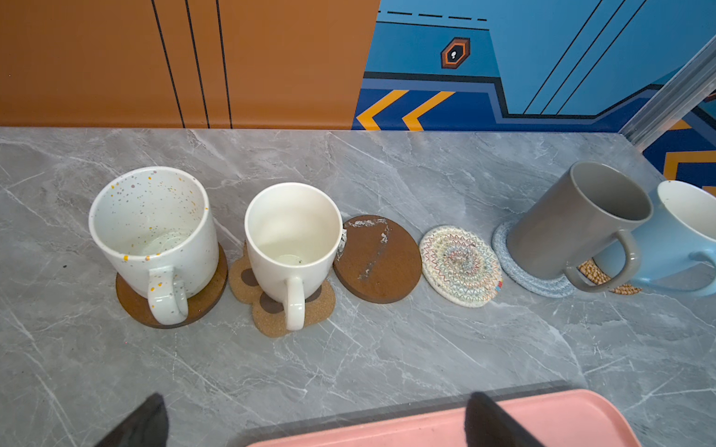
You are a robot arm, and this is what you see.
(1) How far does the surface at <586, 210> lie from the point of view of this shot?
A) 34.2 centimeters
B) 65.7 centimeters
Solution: A
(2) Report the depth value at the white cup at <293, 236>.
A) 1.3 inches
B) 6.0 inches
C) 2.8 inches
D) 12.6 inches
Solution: D
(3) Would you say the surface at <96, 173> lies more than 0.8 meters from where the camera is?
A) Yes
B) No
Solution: B
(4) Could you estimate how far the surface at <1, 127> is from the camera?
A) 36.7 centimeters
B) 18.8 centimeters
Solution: A
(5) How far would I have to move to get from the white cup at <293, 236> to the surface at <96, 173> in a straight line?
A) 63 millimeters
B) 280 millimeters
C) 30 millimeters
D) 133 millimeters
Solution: B
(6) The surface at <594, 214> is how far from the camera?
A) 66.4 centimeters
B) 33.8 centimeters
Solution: B
